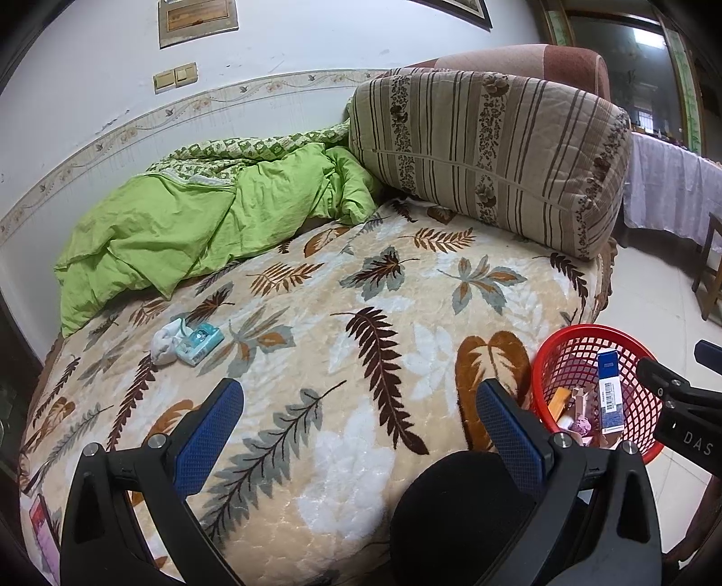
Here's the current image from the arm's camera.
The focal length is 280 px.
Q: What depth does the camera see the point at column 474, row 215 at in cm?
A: roughly 62.4 centimeters
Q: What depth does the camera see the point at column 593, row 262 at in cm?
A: roughly 40.7 centimeters
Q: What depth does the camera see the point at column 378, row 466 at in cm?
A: roughly 21.7 centimeters
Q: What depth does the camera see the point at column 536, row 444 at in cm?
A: roughly 6.3 centimeters
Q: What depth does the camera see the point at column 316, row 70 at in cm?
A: roughly 87.1 centimeters
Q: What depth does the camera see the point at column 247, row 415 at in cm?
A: roughly 27.4 centimeters
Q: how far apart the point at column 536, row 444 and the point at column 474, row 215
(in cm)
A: roughly 65.7 centimeters
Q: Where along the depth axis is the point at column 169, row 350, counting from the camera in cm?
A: roughly 34.9 centimeters
